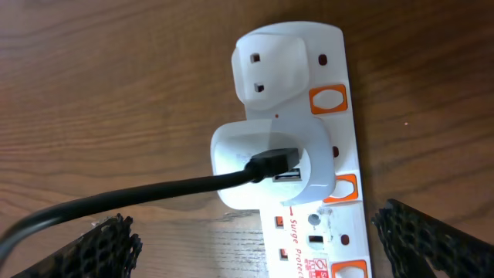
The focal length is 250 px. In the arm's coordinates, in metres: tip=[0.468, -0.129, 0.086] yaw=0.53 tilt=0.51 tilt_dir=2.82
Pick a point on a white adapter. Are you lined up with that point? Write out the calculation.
White adapter: at (289, 61)
Going straight down, the gripper lands at: (271, 200)
Error right in the picture ≈ 0.004 m
Error up in the picture ≈ 0.076 m
Picture right, in the arm's axes = (cos(yaw), sin(yaw)) = (cos(0.53), sin(0.53)) = (0.863, 0.506)
Picture up, in the arm's axes = (-sin(yaw), cos(yaw)) = (-0.506, 0.863)
Move = error right × picture right + error up × picture up = 0.004 × (0.863, 0.506) + 0.076 × (-0.506, 0.863) = (-0.035, 0.068) m
Target = tip + move = (0.468, -0.129) + (-0.035, 0.068) = (0.433, -0.061) m
Distance to move = √((-0.035)² + 0.068²) = 0.076 m
Lined up (within 0.02 m)? 0.076 ≥ 0.02, so no
